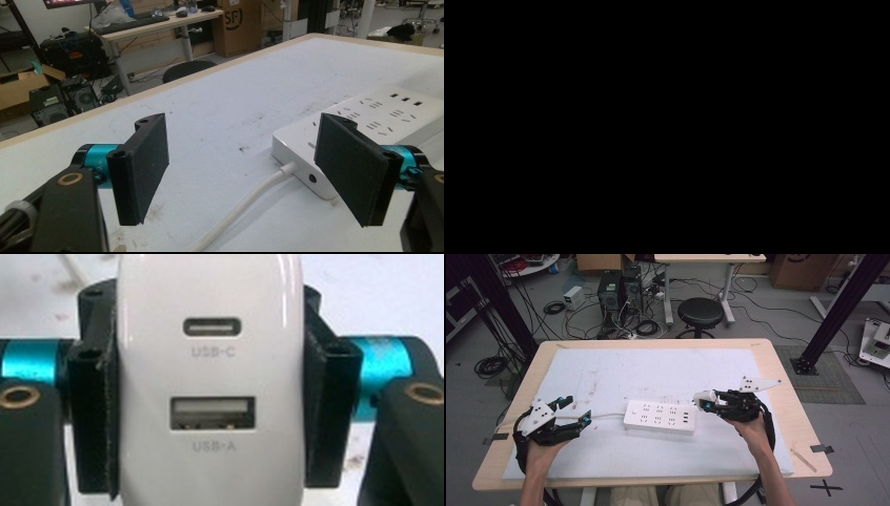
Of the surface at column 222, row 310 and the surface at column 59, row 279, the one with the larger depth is the surface at column 59, row 279.
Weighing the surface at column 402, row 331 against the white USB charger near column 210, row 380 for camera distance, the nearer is the white USB charger near column 210, row 380.
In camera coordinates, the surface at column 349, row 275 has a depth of 16.4 inches.
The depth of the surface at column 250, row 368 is 3.6 inches.
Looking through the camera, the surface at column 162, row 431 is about 3.6 inches away.
